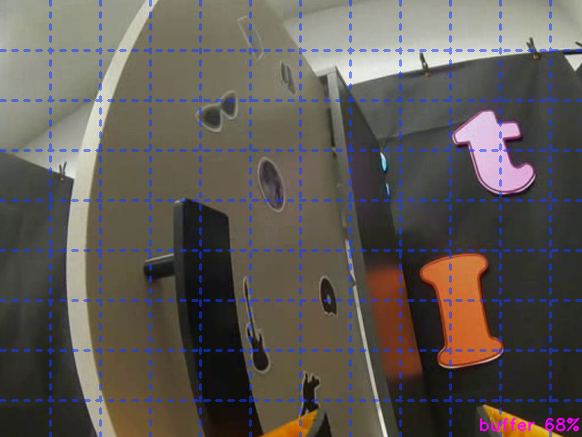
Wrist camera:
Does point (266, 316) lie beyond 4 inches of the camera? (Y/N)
Y
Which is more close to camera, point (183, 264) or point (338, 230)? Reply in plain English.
Of point (183, 264) and point (338, 230), the lower depth value goes to point (183, 264).
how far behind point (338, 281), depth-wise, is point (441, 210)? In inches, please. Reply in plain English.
The depth of point (441, 210) minus the depth of point (338, 281) comes out to 17.5 inches.
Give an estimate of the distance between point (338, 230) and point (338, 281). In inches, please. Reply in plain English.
The direct distance between point (338, 230) and point (338, 281) works out to 3.2 inches.
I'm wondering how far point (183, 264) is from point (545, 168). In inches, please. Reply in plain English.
The distance from point (545, 168) to point (183, 264) is 34.1 inches.
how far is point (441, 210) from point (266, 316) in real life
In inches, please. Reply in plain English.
The Euclidean distance from point (266, 316) to point (441, 210) measures 27.6 inches.
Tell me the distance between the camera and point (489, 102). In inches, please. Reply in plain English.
The distance between the lens and point (489, 102) is 32.7 inches.
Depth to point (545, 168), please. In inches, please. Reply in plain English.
Point (545, 168) sits 27.6 inches from the camera.
